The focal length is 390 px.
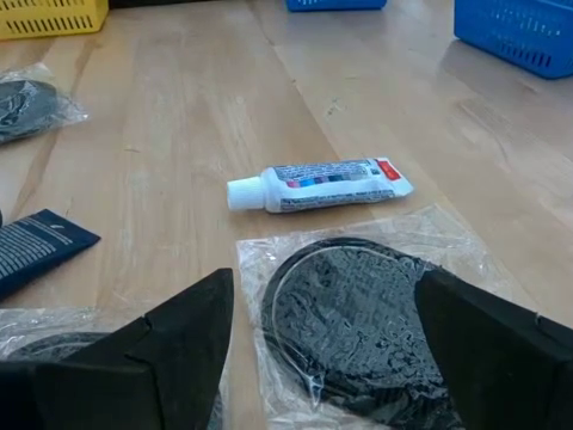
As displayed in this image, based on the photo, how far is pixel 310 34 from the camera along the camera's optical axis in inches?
17.29

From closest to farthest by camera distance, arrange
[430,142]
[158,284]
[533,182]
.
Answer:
[158,284] < [533,182] < [430,142]

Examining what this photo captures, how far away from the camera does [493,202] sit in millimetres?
219

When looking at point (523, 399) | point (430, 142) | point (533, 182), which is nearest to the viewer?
point (523, 399)

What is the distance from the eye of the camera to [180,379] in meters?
0.069

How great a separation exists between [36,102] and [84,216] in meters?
0.144

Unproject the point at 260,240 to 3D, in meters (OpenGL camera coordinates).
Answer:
(-0.013, -0.013, -0.199)

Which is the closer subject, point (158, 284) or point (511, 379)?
point (511, 379)

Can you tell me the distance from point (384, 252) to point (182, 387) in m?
0.131

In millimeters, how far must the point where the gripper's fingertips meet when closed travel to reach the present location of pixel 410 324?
68

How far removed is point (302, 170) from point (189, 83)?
0.187 meters

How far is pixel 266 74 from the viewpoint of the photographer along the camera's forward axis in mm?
356

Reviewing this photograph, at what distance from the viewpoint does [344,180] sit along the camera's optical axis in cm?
21.3

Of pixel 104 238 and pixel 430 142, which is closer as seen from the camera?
pixel 104 238

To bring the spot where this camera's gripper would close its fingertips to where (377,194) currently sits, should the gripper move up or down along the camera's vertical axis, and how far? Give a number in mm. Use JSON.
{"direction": "up", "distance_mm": 31}

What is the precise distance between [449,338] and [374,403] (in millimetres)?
62

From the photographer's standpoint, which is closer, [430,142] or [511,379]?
[511,379]

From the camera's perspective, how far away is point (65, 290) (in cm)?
17.8

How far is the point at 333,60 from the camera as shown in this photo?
0.380m

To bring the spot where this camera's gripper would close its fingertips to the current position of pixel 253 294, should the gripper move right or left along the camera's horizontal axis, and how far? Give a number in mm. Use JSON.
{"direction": "left", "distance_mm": 25}

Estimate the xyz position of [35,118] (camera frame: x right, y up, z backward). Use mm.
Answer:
(-187, 72, -288)

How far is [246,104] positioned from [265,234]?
5.92 inches

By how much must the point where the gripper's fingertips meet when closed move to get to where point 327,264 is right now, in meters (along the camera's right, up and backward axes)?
(0.009, -0.003, -0.068)

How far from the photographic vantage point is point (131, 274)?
0.185 meters

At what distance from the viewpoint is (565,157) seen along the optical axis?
0.252 metres

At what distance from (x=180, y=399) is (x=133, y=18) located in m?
0.548

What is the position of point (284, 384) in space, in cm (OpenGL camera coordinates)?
(-0.1, -6.3, -14.4)
